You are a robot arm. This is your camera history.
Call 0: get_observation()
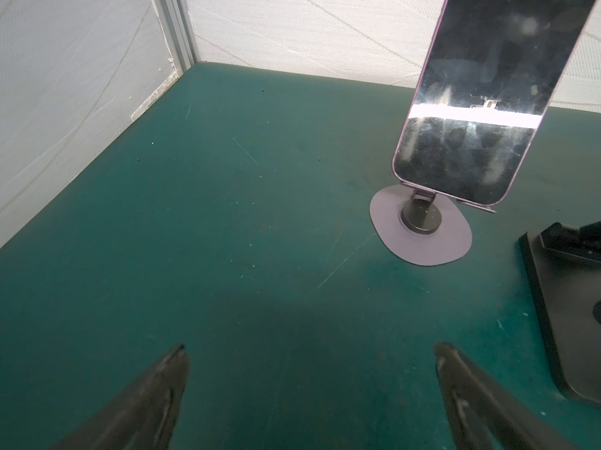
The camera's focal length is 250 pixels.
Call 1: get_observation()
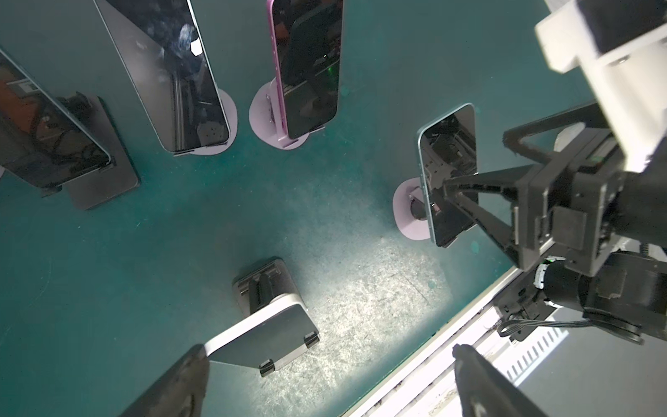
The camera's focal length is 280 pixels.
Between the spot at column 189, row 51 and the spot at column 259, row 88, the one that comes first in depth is the spot at column 189, row 51.
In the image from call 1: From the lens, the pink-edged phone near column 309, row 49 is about 25.4 cm away.
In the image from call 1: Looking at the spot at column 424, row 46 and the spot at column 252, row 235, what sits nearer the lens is the spot at column 252, row 235.
